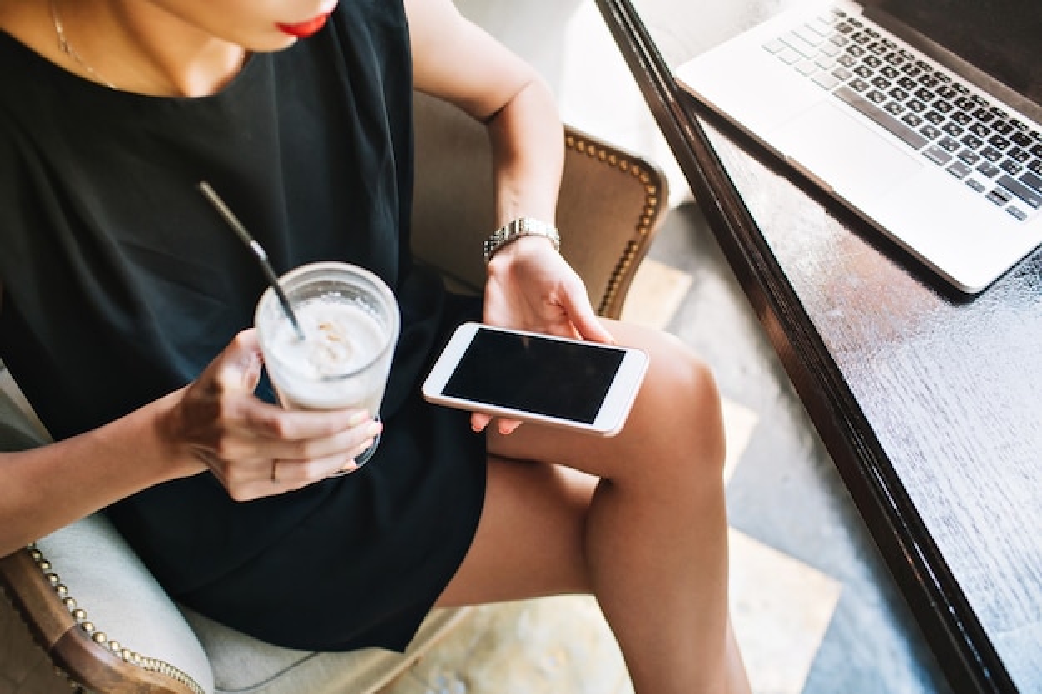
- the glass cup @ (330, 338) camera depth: 87.3 centimeters
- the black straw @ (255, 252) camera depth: 80.7 centimeters
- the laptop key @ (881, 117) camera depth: 111.2 centimeters
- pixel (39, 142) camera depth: 92.0 centimeters
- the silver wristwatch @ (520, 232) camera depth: 113.9 centimeters
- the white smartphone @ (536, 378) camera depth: 100.0 centimeters
